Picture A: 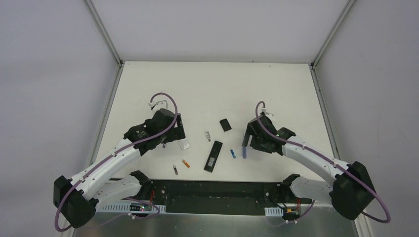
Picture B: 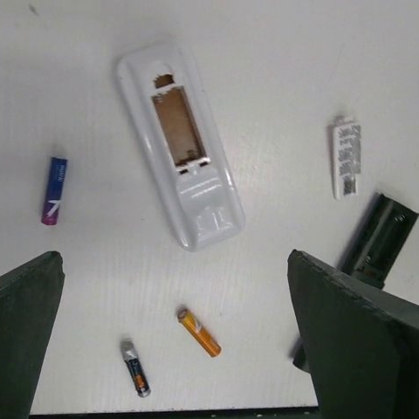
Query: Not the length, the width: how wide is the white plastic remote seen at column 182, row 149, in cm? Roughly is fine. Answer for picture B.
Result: The white plastic remote seen at column 182, row 149: about 5 cm.
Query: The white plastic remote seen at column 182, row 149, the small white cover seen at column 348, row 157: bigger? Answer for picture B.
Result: The white plastic remote, I'd say.
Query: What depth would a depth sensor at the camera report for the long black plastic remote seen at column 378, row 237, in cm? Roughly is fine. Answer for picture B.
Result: It's roughly 29 cm from the lens.
